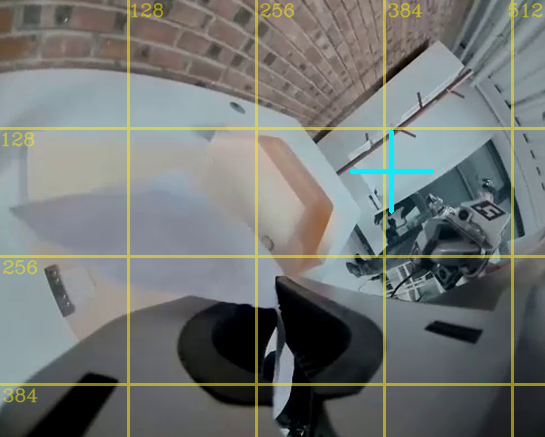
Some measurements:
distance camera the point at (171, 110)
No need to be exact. 280 millimeters
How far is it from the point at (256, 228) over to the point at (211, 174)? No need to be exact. 125 millimeters
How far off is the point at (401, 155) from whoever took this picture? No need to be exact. 1747 millimeters
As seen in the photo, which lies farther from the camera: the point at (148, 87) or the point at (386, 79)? The point at (386, 79)
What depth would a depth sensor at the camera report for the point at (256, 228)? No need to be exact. 296 millimeters
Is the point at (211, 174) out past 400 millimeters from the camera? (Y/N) N
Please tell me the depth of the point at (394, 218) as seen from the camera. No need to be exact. 2316 millimeters
